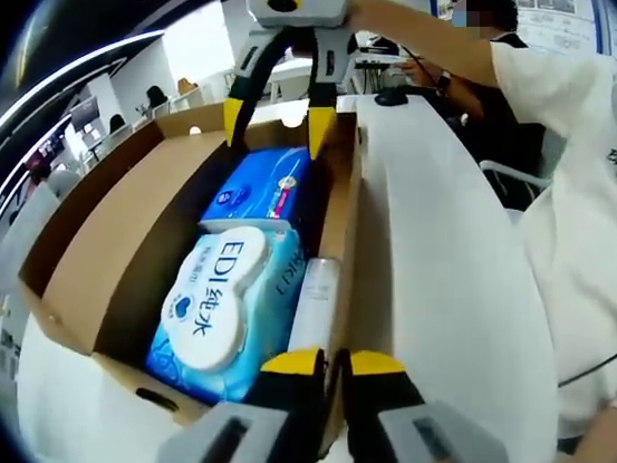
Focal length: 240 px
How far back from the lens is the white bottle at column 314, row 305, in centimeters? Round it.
16 cm from the camera.
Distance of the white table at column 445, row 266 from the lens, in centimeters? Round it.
I'd estimate 19 cm.
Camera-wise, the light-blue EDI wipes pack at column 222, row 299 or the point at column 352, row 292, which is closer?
The light-blue EDI wipes pack at column 222, row 299 is closer to the camera.
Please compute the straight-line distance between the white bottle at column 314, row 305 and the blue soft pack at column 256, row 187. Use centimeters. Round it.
Just about 13 cm.
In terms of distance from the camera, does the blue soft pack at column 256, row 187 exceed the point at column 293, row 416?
Yes
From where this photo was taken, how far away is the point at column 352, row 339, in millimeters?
Close to 166 mm.
